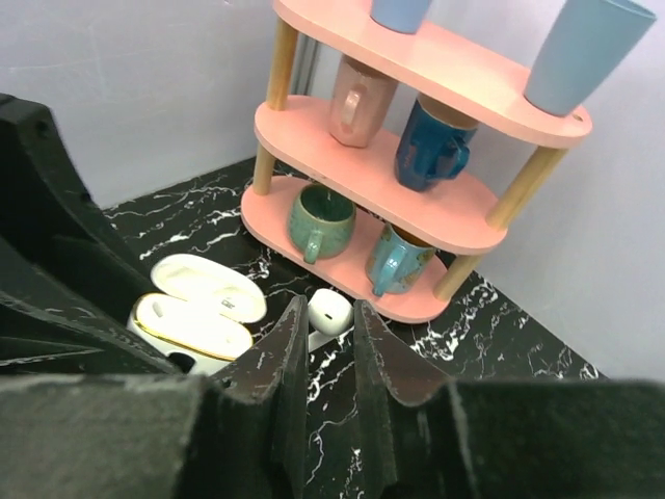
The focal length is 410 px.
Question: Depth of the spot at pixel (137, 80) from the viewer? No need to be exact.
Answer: 59 cm.

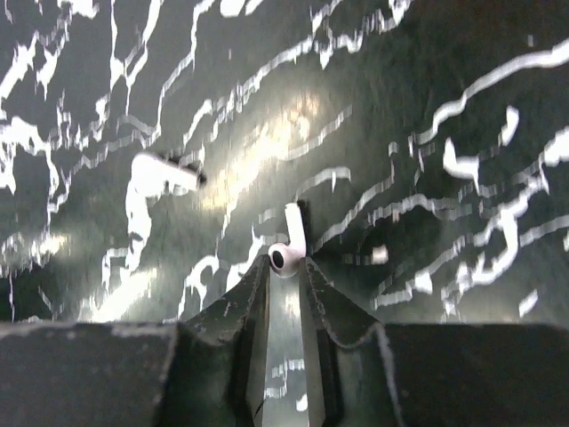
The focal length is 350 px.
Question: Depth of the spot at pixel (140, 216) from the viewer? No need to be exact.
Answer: 18 cm.

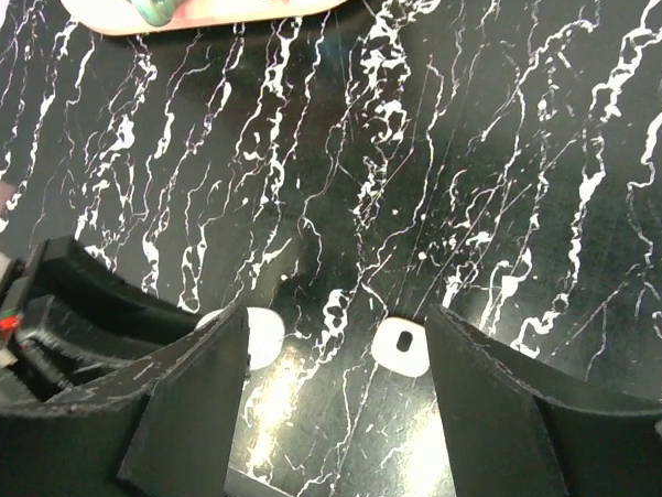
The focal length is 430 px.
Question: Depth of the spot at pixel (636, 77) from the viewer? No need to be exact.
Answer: 37 cm.

